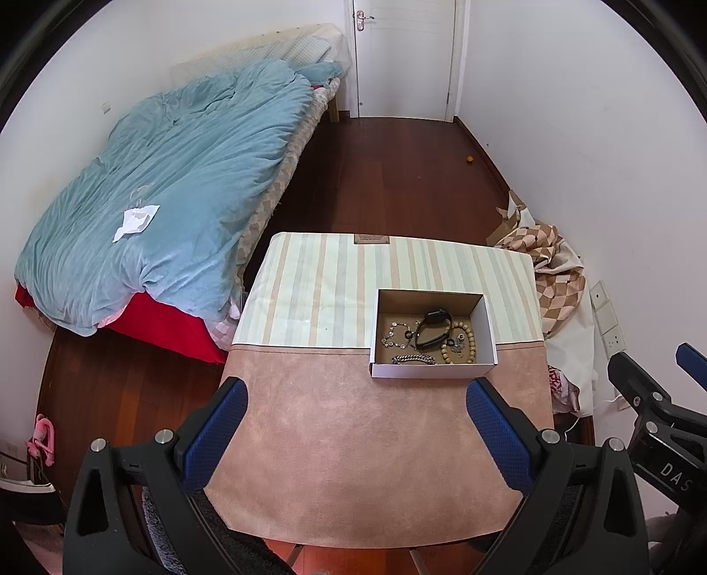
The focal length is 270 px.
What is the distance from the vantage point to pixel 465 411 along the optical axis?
37.5 centimetres

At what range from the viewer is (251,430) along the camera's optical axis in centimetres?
36.9

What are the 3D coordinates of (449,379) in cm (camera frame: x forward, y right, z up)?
(40.5, 15.1, -12.7)

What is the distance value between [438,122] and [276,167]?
2067 mm

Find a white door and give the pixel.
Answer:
[404, 58]

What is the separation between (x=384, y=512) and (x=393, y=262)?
1.463 feet

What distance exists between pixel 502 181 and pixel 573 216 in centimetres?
70.9

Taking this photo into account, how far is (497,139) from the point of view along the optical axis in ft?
4.37

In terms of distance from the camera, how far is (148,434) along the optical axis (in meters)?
0.72

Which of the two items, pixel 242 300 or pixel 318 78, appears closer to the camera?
pixel 242 300

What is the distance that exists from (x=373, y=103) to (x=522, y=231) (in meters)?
1.90

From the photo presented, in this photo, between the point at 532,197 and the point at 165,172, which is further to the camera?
the point at 532,197

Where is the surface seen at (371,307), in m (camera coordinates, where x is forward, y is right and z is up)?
(0.483, 0.029, -0.012)

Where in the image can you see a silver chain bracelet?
(413, 358)

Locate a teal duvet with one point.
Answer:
(168,186)

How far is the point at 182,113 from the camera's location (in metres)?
1.18

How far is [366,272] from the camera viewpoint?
1.716ft

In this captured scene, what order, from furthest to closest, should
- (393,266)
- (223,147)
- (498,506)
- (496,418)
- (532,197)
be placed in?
(532,197)
(223,147)
(393,266)
(498,506)
(496,418)

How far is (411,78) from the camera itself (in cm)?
169.0

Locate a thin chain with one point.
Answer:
(395, 332)

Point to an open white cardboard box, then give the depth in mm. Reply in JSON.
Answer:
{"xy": [485, 326], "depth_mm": 390}

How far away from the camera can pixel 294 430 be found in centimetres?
37.1

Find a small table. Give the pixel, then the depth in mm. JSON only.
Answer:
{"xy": [363, 442], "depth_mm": 360}
